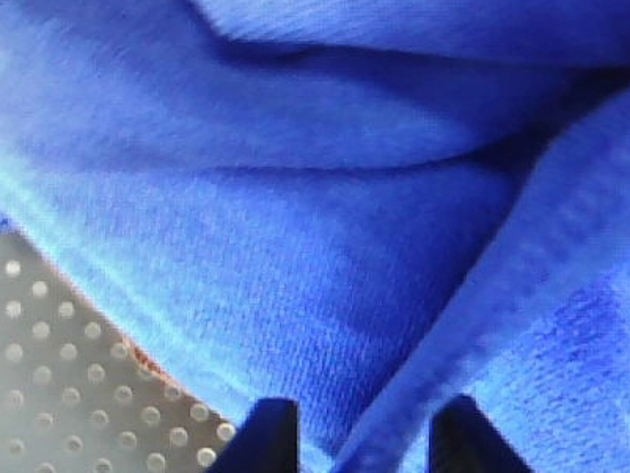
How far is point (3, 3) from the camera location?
0.402 ft

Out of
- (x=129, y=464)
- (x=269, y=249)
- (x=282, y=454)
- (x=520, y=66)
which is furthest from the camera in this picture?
(x=129, y=464)

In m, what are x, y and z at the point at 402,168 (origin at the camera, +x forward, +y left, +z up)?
(0.135, -0.015, 0.012)

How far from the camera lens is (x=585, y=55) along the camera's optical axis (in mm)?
108

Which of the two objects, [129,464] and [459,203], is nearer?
[459,203]

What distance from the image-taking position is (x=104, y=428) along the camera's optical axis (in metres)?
0.22

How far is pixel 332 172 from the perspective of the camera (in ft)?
0.45

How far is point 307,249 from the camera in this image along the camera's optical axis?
0.14m

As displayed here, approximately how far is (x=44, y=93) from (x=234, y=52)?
3.0 centimetres

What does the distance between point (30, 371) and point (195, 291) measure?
96 millimetres

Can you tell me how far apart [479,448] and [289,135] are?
0.188 ft

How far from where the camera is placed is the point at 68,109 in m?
0.13

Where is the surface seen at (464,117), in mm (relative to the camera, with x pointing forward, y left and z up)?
(124, -24, 19)

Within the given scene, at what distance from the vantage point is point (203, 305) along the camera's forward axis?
15.0cm

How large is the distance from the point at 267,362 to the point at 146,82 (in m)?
0.06

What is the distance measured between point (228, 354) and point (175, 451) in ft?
0.25

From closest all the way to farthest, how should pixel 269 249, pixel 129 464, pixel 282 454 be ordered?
pixel 282 454
pixel 269 249
pixel 129 464

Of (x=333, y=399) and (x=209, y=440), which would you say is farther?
(x=209, y=440)

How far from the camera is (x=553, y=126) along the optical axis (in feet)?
0.41

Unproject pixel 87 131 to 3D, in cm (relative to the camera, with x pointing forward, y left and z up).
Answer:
(12.9, 3.7, 1.7)

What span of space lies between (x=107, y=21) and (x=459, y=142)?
0.06m

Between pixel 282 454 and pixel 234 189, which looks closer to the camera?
pixel 282 454

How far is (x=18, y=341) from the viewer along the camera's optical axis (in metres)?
0.23
